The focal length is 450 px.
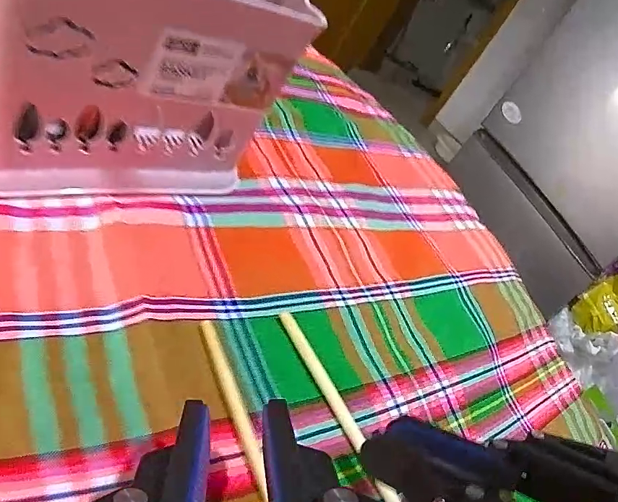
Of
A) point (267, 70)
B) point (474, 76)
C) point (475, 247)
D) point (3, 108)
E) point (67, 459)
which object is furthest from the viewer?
point (474, 76)

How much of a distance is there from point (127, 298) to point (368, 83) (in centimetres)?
313.9

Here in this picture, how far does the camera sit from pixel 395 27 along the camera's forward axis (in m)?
3.151

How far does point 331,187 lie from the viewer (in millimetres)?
296

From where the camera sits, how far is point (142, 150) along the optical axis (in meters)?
0.198

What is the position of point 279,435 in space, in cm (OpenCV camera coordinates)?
(-0.6, 4.3, 9.8)

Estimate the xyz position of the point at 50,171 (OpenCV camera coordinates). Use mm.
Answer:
(-116, -40, 177)

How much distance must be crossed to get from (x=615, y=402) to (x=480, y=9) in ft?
11.918

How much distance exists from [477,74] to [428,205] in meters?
2.835

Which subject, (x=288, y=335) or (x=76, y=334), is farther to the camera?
(x=288, y=335)

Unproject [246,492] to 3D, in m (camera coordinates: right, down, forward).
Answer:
(-0.020, 0.084, 0.138)

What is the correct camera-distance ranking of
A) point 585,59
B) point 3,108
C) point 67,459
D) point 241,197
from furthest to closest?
1. point 585,59
2. point 241,197
3. point 3,108
4. point 67,459

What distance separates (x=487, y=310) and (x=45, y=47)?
292 mm

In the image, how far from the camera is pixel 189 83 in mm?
179

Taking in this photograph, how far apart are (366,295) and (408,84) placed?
3.732m

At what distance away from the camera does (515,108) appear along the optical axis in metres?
1.007

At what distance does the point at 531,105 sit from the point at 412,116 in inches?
83.23

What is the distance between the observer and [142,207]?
0.661ft

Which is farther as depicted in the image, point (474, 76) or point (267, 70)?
point (474, 76)

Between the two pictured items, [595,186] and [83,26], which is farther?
[595,186]

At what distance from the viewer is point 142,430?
0.134 m

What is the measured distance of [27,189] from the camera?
173 millimetres

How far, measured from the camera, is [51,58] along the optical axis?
137 millimetres
